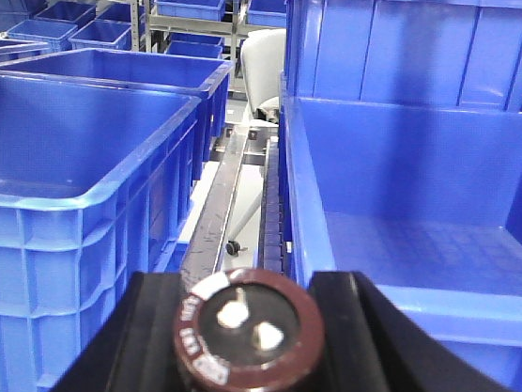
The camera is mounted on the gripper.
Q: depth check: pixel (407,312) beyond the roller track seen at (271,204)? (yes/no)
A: No.
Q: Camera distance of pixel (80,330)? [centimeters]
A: I'd estimate 31 cm.
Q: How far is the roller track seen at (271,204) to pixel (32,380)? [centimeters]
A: ~47 cm
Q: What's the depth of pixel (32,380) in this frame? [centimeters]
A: The camera is 32 cm from pixel (32,380).
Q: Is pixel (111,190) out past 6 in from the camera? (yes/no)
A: Yes.
